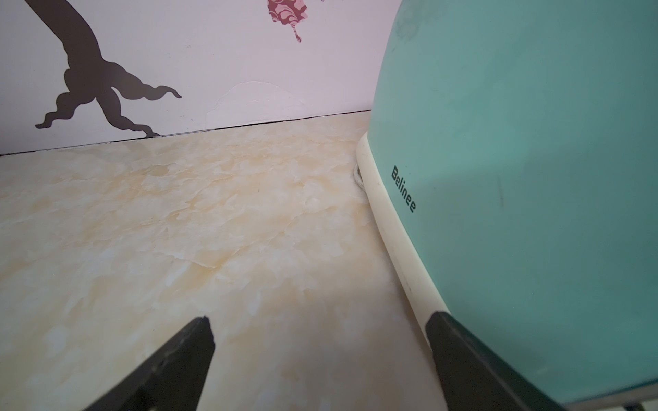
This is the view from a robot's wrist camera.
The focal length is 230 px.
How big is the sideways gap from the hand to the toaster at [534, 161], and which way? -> Estimate: 8.4 cm right.
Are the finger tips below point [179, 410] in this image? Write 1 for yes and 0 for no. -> 0.
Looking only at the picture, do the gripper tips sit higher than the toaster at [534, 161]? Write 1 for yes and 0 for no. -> 0.
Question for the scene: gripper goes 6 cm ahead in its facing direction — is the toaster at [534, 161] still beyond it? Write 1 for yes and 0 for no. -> 0
